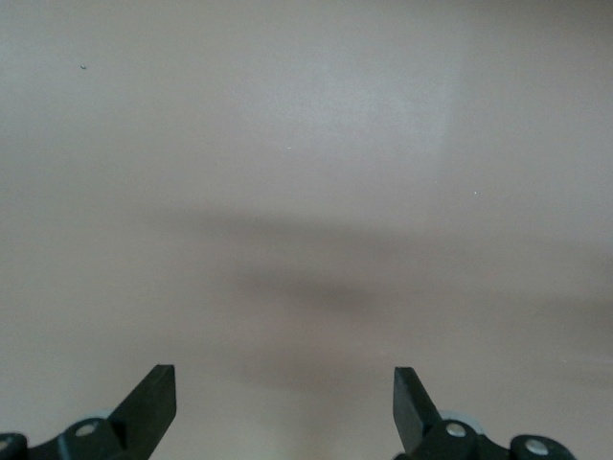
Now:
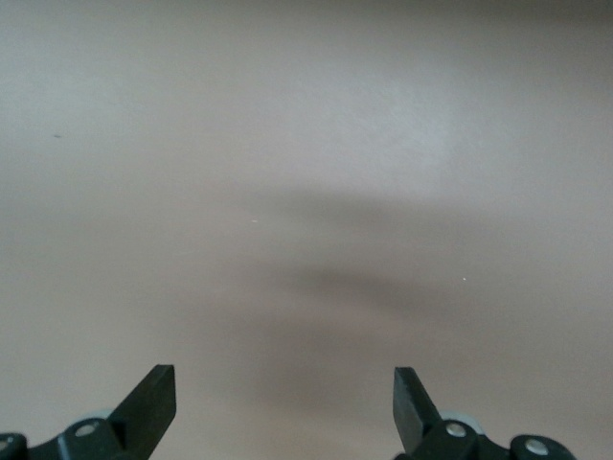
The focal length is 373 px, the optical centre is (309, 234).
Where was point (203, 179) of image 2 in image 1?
[239, 105]
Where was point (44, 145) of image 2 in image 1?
[67, 73]
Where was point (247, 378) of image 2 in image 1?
[280, 298]
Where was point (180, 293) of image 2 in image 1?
[213, 220]
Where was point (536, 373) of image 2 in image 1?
[534, 268]
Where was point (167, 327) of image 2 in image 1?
[199, 255]
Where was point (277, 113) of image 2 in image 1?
[312, 40]
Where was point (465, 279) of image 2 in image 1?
[477, 189]
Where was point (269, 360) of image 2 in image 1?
[301, 279]
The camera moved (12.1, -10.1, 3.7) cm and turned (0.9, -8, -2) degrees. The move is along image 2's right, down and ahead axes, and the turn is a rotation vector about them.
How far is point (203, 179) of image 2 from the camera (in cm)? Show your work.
In image 1: (239, 105)
Lens distortion: small
Without the rotation = (239, 105) rotated by (-0.9, 8, 2) degrees = (296, 112)
Disparity in x = 296 - 203 = 93 px
Pixels from centre = 296 - 309 = -13 px
Depth = (focal length * move right - pixels from centre * move ahead) / disparity = (373 * 12.1 - (-13) * 3.7) / 93 = (4513.3 - (-48.1)) / 93 = 4561.4 / 93 = 49.0 cm
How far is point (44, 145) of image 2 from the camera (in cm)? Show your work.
In image 1: (67, 73)
Lens distortion: small
Without the rotation = (67, 73) rotated by (-0.9, 8, 2) degrees = (142, 85)
Disparity in x = 142 - 44 = 98 px
Pixels from centre = 142 - 309 = -167 px
Depth = (focal length * move right - pixels from centre * move ahead) / disparity = (373 * 12.1 - (-167) * 3.7) / 98 = (4513.3 - (-617.9)) / 98 = 5131.2 / 98 = 52.4 cm
